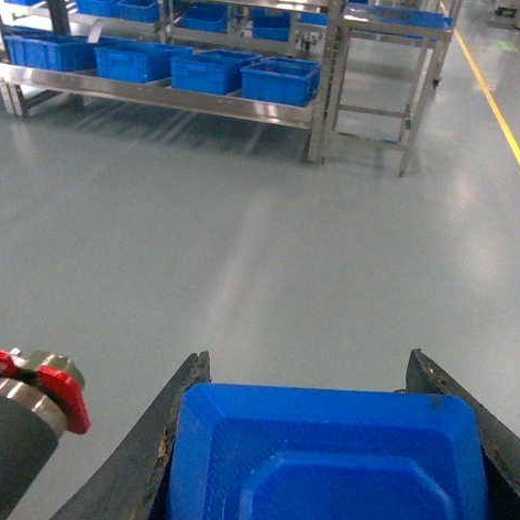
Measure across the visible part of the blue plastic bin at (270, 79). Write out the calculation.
True span ≈ 41.1 cm
Edges: (243, 76), (316, 85)
Span in pixels = √((316 - 243)² + (85 - 76)²) = 74 px
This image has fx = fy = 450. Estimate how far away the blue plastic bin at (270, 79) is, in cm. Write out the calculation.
Distance from the camera = focal length × true span / span in pixels = 450 × 41.1 / 74 = 249.9 cm
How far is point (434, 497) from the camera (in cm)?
6.6
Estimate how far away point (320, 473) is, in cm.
6.0
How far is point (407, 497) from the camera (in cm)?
6.0
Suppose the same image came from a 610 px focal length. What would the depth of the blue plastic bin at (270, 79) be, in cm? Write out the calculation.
Distance from the camera = focal length × true span / span in pixels = 610 × 41.1 / 74 = 338.8 cm
